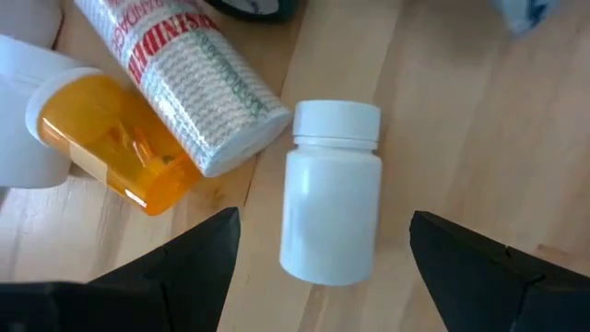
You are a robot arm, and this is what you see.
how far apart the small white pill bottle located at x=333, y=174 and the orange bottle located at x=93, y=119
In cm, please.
11.0 centimetres

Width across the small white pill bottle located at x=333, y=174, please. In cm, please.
3.8 centimetres

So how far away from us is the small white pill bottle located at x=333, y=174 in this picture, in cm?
11.4 centimetres

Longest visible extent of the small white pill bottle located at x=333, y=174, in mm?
71 millimetres

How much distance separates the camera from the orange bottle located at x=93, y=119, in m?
0.133 metres

